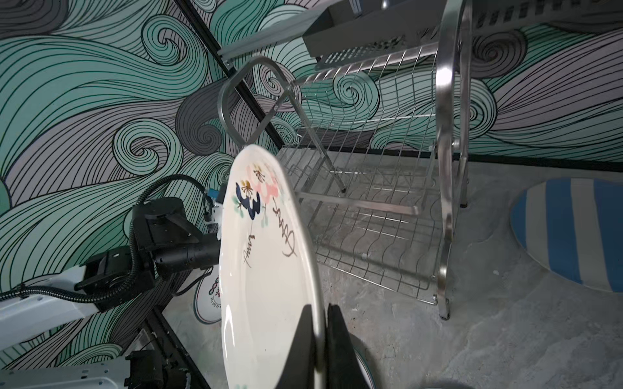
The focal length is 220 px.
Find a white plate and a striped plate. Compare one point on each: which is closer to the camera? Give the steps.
White plate: pixel (206, 304), depth ≈ 64.4 cm
Striped plate: pixel (568, 214), depth ≈ 40.3 cm
Comparison: 40.3 < 64.4
Closer to the camera: striped plate
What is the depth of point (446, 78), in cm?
16.3
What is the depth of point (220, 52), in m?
0.74
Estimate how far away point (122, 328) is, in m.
0.68
